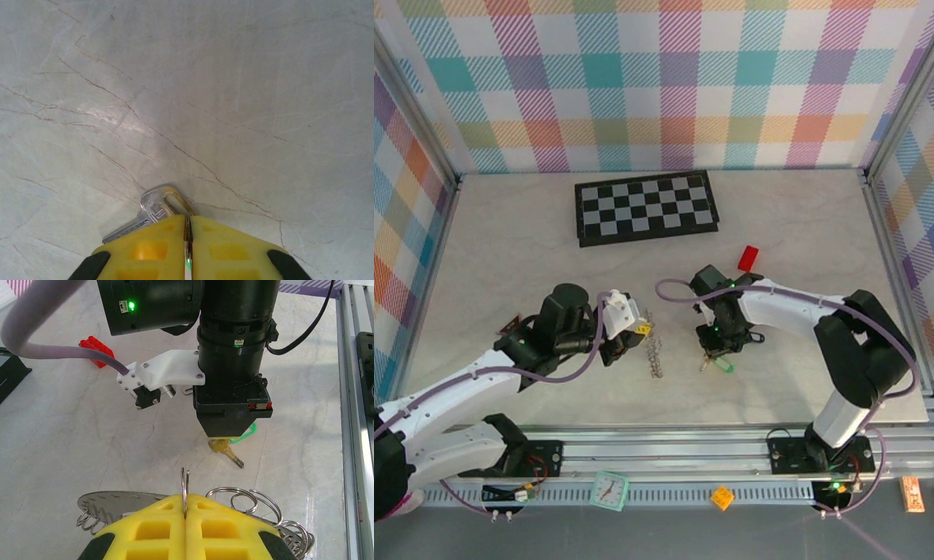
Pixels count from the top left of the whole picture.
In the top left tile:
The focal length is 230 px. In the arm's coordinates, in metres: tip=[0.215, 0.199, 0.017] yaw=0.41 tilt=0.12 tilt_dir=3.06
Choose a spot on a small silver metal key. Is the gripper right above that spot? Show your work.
Small silver metal key: at (153, 209)
Where the gripper would land: (189, 215)
Offset right in the picture ≈ -0.016 m
Offset up in the picture ≈ 0.001 m
Picture right, in the arm's axes = (cos(yaw), sin(yaw)) = (cos(0.41), sin(0.41)) = (0.917, 0.399)
Picture up, in the arm's axes = (-sin(yaw), cos(yaw)) = (-0.399, 0.917)
Move = offset right × picture right + offset up × picture up = -0.016 × (0.917, 0.399) + 0.001 × (-0.399, 0.917) = (-0.015, -0.005) m
Target = tip + move = (0.215, 0.199) + (-0.015, -0.005) = (0.200, 0.194) m
Distance to move = √((-0.015)² + (-0.005)²) = 0.016 m
Lined up (within 0.02 m)? 0.016 < 0.02, so yes
